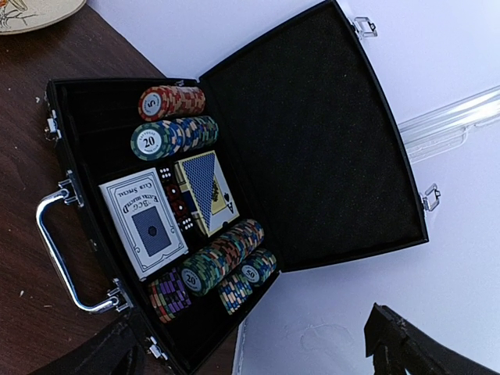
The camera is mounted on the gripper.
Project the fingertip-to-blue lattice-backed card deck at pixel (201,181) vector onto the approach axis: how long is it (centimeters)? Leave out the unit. 21.3
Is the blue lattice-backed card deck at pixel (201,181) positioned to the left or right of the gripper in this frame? left
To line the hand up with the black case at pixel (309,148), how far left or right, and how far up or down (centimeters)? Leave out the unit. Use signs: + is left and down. -6.3, -0.3
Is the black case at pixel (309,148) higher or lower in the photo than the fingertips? higher
